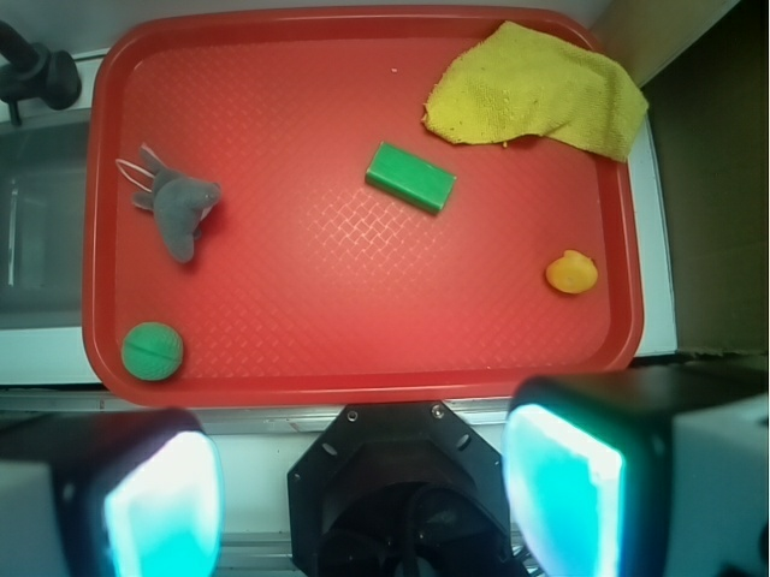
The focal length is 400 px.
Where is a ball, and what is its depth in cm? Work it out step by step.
Location: (153, 350)
Edge pixels: (122, 352), (182, 352)
Size in pixels = 182 − 122 = 60 px
Real size ≈ 4.1 cm
Distance = focal length × real size / size in pixels = 400 × 4.1 / 60 = 27.3 cm
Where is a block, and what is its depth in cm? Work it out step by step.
Location: (410, 179)
Edge pixels: (372, 160), (448, 196)
Size in pixels = √((448 − 372)² + (196 − 160)²) = 84 px
Real size ≈ 6.3 cm
Distance = focal length × real size / size in pixels = 400 × 6.3 / 84 = 30.0 cm
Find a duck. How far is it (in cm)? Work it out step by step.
Location: (572, 272)
Edge pixels: (555, 288), (591, 258)
Size in pixels = √((591 − 555)² + (288 − 258)²) = 47 px
Real size ≈ 3.3 cm
Distance = focal length × real size / size in pixels = 400 × 3.3 / 47 = 28.1 cm
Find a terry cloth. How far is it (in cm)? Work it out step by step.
Location: (537, 90)
Edge pixels: (441, 78), (646, 100)
Size in pixels = √((646 − 441)² + (100 − 78)²) = 206 px
Real size ≈ 15.8 cm
Distance = focal length × real size / size in pixels = 400 × 15.8 / 206 = 30.7 cm
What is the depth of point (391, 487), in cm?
20.9
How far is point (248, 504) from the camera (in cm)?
29.1
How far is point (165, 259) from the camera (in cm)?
30.1
